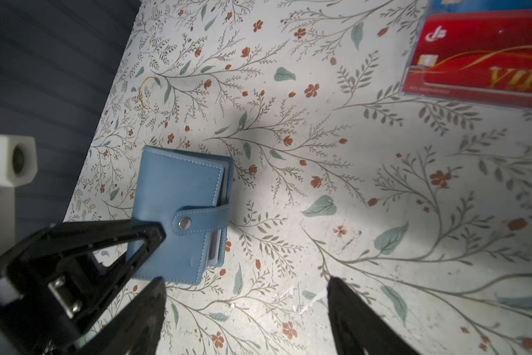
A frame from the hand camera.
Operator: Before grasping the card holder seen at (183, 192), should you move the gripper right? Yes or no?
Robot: No.
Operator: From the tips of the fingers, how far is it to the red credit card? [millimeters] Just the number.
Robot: 212
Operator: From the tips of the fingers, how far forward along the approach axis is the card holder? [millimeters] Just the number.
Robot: 84
